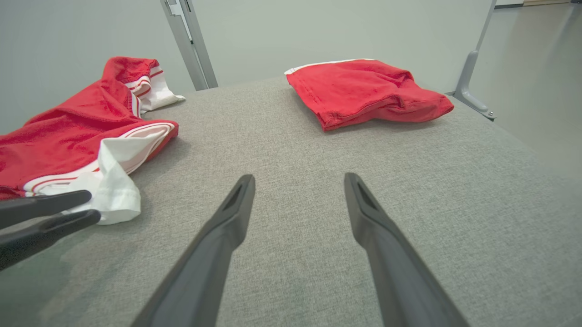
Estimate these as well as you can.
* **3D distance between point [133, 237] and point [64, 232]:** 5.5 centimetres
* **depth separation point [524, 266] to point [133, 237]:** 3.7 centimetres
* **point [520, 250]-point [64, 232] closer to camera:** point [64, 232]
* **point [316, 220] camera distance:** 18.7 centimetres
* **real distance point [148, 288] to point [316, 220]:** 13.6 centimetres
